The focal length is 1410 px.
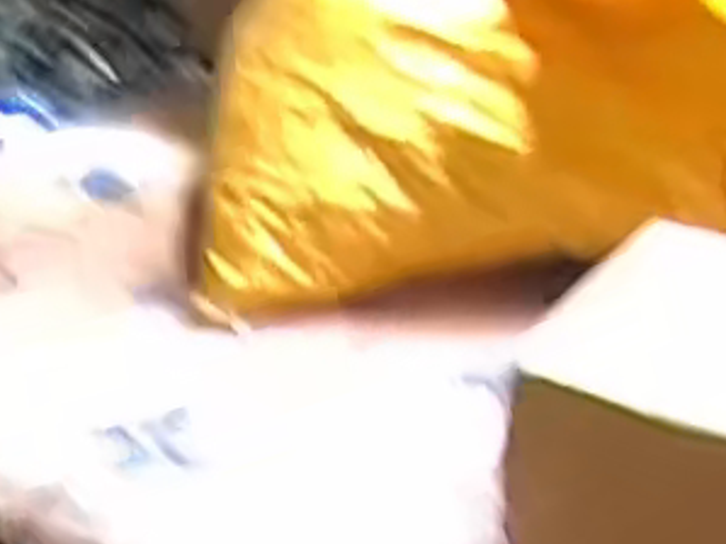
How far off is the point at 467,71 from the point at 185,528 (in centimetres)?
33.0

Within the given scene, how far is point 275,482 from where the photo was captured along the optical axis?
0.72 metres

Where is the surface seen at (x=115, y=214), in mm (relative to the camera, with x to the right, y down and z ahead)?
(-174, -40, 1012)

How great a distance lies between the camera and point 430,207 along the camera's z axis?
0.88 meters

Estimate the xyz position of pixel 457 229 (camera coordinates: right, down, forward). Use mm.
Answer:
(60, -27, 888)

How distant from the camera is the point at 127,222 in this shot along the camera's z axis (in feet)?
3.29

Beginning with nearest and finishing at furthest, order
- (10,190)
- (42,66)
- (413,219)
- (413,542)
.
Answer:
(413,542) → (413,219) → (10,190) → (42,66)

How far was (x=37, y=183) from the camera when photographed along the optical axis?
105.3 cm

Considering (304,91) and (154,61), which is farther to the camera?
(154,61)

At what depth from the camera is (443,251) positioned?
891 mm

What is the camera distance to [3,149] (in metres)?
1.08

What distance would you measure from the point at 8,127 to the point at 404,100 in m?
0.38

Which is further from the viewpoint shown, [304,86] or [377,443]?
[304,86]

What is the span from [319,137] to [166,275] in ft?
0.47

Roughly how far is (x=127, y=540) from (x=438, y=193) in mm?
304

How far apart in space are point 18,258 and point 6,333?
0.11m

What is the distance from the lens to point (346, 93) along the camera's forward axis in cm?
87.6

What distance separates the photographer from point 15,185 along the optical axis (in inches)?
41.32

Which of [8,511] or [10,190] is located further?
[10,190]

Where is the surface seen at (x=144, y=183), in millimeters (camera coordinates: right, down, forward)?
(-159, -65, 1047)

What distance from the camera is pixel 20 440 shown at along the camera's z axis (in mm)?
746

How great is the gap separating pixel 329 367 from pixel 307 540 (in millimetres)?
183

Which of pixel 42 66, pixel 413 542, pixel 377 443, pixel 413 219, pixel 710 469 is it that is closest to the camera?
pixel 710 469
